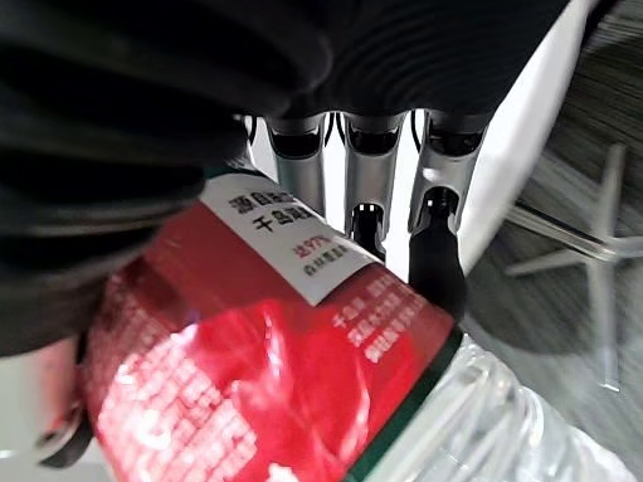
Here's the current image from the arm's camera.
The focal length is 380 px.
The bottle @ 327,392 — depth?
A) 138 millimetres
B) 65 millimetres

B

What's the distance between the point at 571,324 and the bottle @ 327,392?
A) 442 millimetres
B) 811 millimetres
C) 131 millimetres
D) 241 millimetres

B

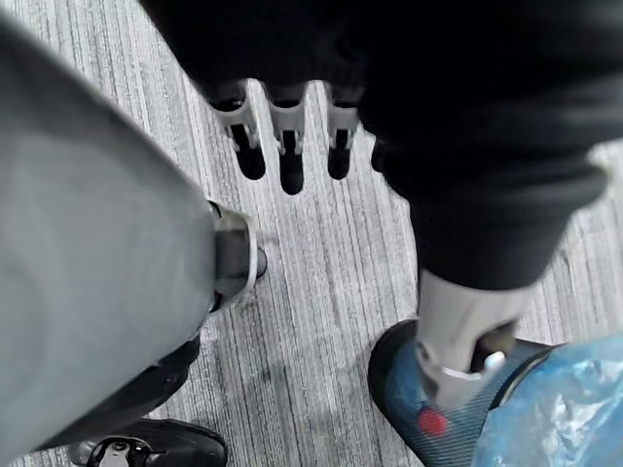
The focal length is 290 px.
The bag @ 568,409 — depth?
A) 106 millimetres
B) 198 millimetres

B

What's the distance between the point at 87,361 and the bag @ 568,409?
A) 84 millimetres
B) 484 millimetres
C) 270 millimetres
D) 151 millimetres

C

